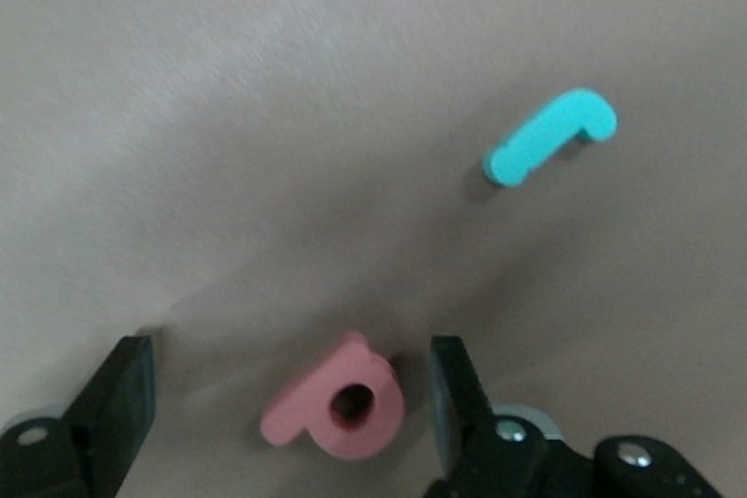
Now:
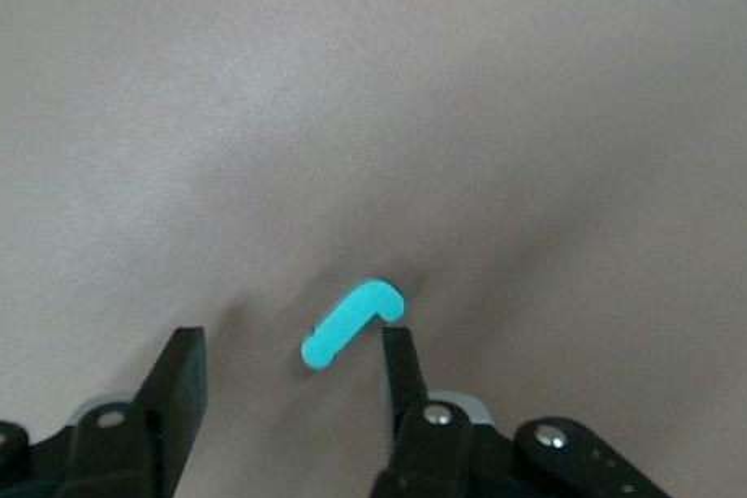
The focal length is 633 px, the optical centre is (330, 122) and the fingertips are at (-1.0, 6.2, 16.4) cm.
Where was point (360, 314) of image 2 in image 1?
[560, 130]
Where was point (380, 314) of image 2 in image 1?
[587, 131]
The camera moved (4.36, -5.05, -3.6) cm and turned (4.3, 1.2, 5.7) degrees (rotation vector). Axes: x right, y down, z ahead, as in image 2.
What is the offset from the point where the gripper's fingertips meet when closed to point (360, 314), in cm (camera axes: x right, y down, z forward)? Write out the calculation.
Same point in image 1: (560, 130)
Lens distortion: small
Corrected for the turn = (560, 130) rotated by (-4.3, -1.2, -5.7) degrees = (548, 155)
Parallax in x = 548 - 360 = 188 px
Pixels from centre = 548 - 330 = 218 px
Depth = (focal length * move right - pixels from centre * move ahead) / parallax = (633 * 4.36 - 218 * (-3.6)) / 188 = (2759.88 - (-784.8)) / 188 = 3544.68 / 188 = 18.9 cm
Right of the camera = (x - centre x) * depth / focal length = (360 - 330) * 18.9 / 633 = 0.9 cm
Down from the camera = (y - centre y) * depth / focal length = (314 - 122) * 18.9 / 633 = 5.7 cm
Offset = (right, down, depth) - fingertips = (0.9, 5.7, 18.9) - (-1.0, 6.2, 16.4) = (1.9, -0.5, 2.5) cm
Between the fingers? no
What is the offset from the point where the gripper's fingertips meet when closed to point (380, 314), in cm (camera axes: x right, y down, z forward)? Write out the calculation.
Same point in image 1: (587, 131)
Lens distortion: small
Corrected for the turn = (587, 131) rotated by (-4.3, -1.2, -5.7) degrees = (574, 153)
Parallax in x = 574 - 380 = 194 px
Pixels from centre = 574 - 330 = 244 px
Depth = (focal length * move right - pixels from centre * move ahead) / parallax = (633 * 4.36 - 244 * (-3.6)) / 194 = (2759.88 - (-878.4)) / 194 = 3638.28 / 194 = 18.8 cm
Right of the camera = (x - centre x) * depth / focal length = (380 - 330) * 18.8 / 633 = 1.5 cm
Down from the camera = (y - centre y) * depth / focal length = (314 - 122) * 18.8 / 633 = 5.7 cm
Offset = (right, down, depth) - fingertips = (1.5, 5.7, 18.8) - (-1.0, 6.2, 16.4) = (2.5, -0.5, 2.4) cm
Between the fingers? no
